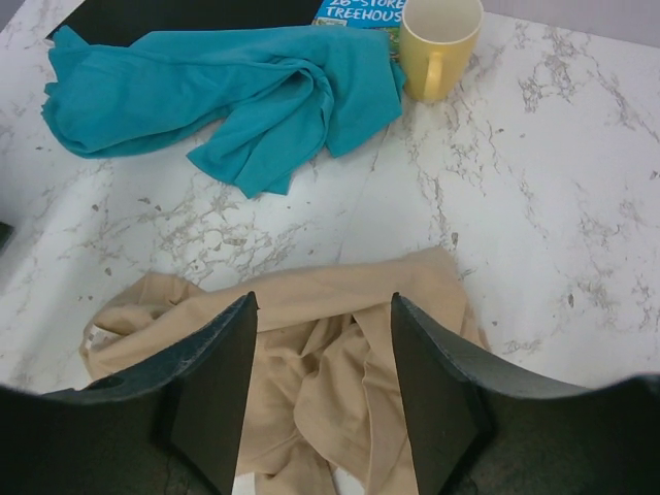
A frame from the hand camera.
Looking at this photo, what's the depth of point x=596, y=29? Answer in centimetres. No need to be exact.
around 49 cm

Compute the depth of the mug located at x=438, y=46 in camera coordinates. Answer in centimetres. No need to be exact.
around 39 cm

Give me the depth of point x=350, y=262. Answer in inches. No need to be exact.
around 17 in

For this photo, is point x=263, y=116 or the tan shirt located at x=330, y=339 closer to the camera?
the tan shirt located at x=330, y=339

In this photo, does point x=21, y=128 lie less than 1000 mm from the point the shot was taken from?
yes

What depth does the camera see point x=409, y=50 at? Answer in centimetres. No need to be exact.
around 41 cm

